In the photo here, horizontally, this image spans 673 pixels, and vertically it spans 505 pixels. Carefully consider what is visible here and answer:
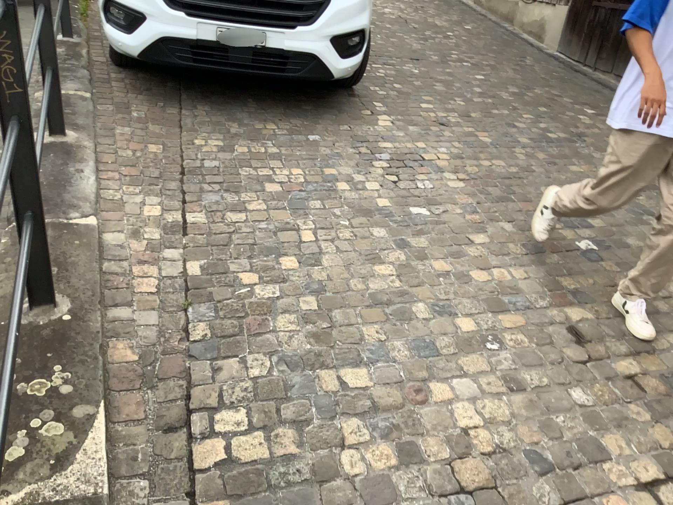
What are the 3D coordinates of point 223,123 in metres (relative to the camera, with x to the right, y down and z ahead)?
(-0.72, -0.87, 3.74)

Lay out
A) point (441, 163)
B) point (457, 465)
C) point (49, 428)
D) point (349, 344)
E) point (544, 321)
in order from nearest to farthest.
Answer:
point (49, 428) < point (457, 465) < point (349, 344) < point (544, 321) < point (441, 163)

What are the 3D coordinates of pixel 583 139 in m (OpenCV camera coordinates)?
(2.06, -0.93, 4.55)

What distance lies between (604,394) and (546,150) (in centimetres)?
261

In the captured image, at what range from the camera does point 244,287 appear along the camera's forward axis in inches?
88.5

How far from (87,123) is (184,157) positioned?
0.66 metres

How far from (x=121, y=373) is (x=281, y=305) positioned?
656 mm

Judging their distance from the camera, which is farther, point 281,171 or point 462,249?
point 281,171

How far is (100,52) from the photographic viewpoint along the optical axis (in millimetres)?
4254

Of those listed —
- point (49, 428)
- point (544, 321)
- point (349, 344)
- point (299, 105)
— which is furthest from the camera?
point (299, 105)

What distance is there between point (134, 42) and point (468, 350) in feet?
9.65

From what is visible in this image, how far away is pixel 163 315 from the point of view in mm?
2027

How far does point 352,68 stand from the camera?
389 cm

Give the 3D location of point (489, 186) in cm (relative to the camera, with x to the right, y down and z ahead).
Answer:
(96, -40, 338)

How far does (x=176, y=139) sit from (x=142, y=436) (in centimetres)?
222

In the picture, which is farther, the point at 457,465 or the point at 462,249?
the point at 462,249

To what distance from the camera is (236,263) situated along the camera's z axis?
2.38m

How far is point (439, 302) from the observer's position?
2299 mm

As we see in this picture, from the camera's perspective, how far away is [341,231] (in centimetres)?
270

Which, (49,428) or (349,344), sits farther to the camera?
(349,344)

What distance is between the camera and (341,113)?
4.22m

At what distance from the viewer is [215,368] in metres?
1.85

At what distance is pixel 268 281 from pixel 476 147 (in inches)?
89.4
